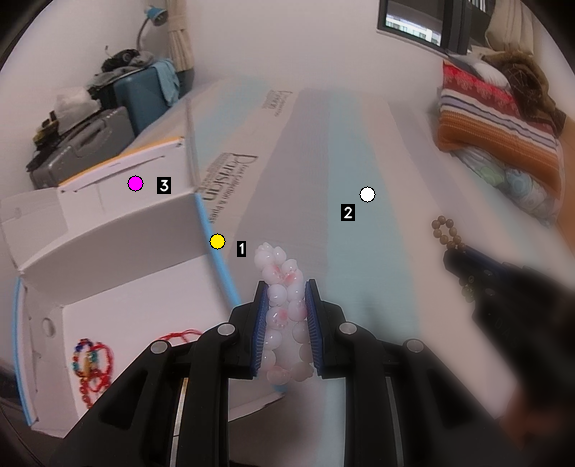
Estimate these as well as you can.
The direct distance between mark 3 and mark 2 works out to 0.50 m.
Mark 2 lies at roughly 0.46 m from the camera.
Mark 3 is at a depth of 0.38 m.
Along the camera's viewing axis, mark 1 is 0.34 m out.
